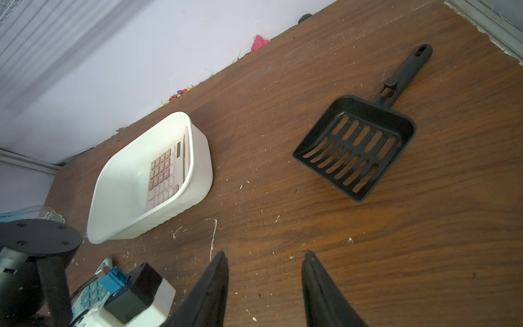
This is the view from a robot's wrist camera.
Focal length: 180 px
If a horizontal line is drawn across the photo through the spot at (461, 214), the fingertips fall below it.
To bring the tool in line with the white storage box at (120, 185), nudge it left.
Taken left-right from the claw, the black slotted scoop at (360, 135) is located 12.9 cm right.
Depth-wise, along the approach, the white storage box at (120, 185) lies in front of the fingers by 25.6 cm.
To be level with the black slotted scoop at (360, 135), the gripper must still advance 17.1 cm.
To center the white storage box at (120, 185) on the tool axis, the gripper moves 30.1 cm left and 13.1 cm down.
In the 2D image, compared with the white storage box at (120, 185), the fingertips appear lower.
